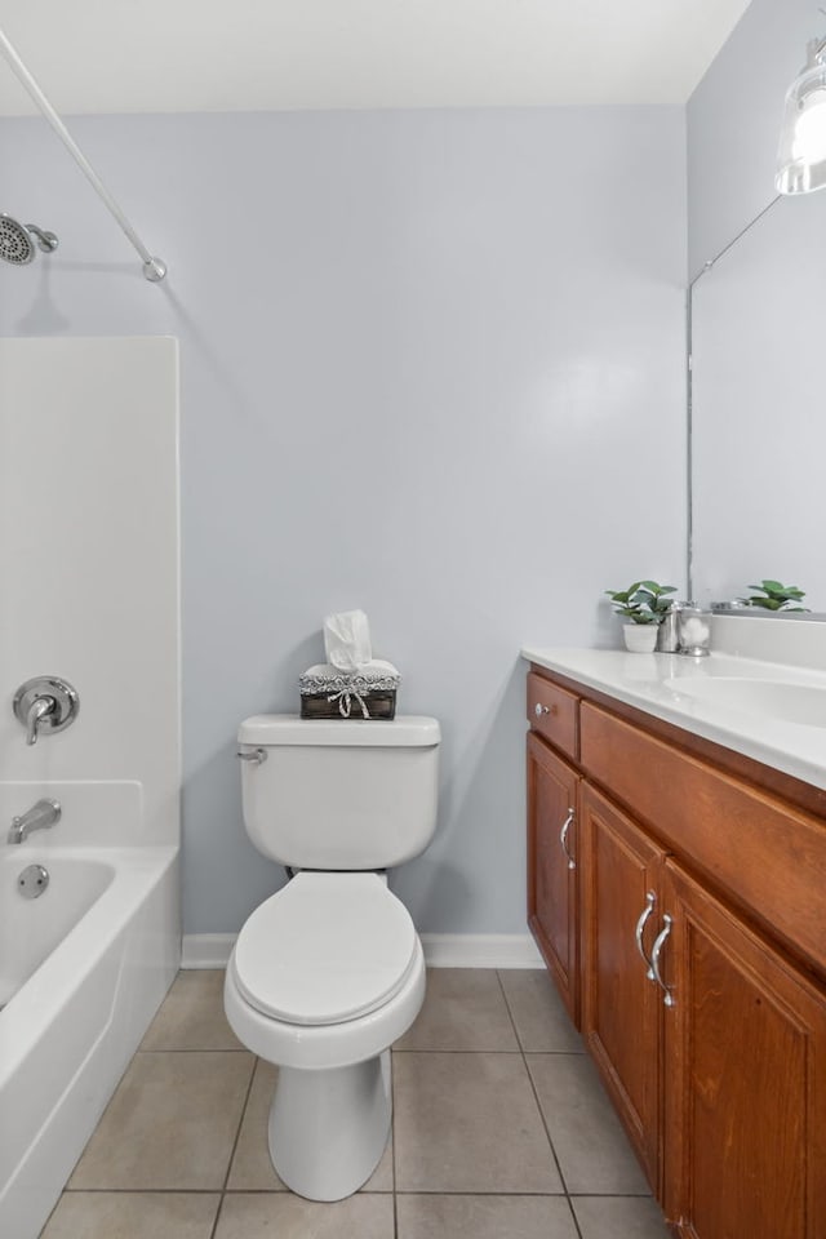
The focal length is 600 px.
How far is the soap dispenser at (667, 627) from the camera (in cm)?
157.1
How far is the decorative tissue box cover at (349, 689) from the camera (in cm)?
149.0
